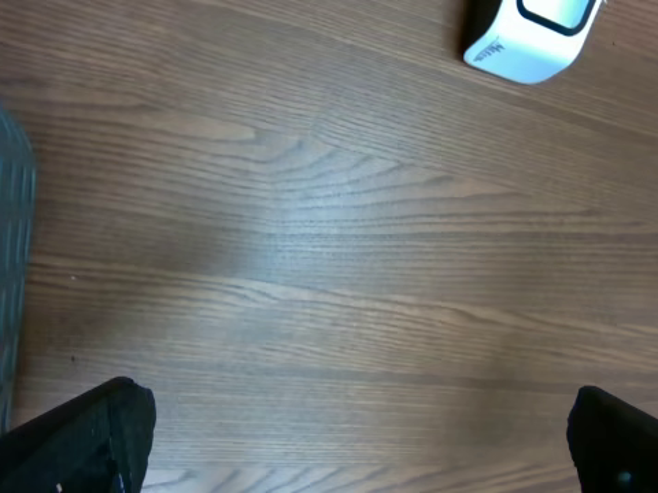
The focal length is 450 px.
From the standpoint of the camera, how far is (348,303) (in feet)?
1.305

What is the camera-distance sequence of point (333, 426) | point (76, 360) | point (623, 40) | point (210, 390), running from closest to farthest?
point (76, 360)
point (210, 390)
point (333, 426)
point (623, 40)

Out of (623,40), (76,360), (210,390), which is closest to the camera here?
(76,360)

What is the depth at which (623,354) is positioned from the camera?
49.2 centimetres

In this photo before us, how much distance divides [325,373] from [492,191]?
0.774ft

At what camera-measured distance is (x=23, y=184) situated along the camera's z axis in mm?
269

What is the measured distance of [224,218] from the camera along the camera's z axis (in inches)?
14.31

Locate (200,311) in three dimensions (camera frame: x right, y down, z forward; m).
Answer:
(-0.103, 0.052, 0.365)

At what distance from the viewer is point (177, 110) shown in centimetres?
34.8

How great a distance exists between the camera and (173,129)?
34.8 centimetres

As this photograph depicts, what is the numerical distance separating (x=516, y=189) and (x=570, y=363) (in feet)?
0.674

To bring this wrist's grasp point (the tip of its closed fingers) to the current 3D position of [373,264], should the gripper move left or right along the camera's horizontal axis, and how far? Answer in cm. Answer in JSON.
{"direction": "right", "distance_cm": 3.6}

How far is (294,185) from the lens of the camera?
0.376 meters

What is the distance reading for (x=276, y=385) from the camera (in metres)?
0.386

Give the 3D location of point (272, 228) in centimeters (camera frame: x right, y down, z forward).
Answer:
(-4.7, -1.5, 37.4)

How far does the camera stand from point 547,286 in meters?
0.455

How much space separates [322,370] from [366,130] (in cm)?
21.5

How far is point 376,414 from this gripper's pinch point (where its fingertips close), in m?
0.344

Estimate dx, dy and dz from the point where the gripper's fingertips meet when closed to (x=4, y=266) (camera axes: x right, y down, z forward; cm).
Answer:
(-17.5, -2.3, 14.8)

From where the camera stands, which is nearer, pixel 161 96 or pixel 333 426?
pixel 161 96

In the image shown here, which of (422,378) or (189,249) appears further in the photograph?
(422,378)

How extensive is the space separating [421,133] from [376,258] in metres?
0.121

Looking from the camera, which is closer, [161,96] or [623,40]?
[161,96]

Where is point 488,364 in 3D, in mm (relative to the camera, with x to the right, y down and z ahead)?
(163, 121, 443)

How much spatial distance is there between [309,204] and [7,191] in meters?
0.207

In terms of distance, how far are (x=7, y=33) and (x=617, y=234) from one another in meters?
0.580

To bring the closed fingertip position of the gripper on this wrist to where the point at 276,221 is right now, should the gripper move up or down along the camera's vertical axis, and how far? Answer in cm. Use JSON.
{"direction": "up", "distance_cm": 5.5}
